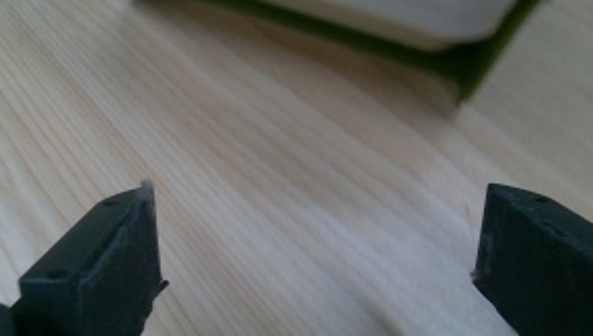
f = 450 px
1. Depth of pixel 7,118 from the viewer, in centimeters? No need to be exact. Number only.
15
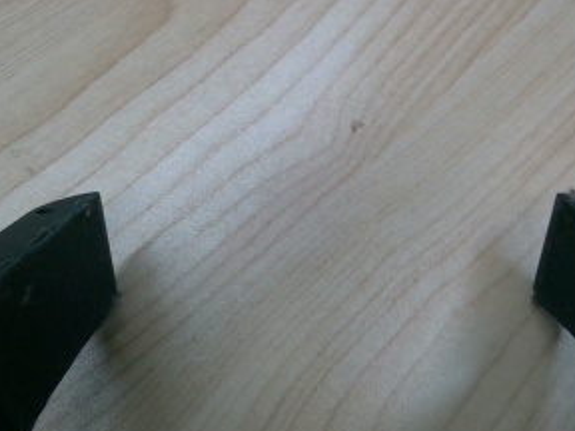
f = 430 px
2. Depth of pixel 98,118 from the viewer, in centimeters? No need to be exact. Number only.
12
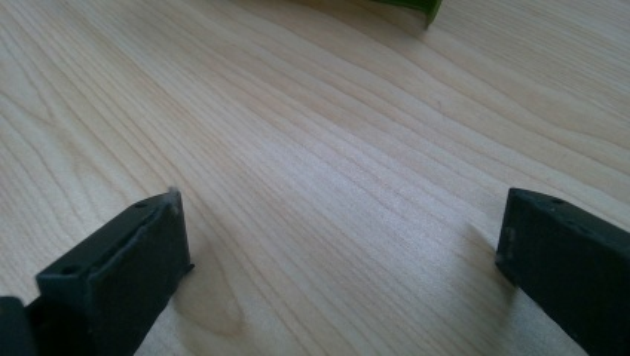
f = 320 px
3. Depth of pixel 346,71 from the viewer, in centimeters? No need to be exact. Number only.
13
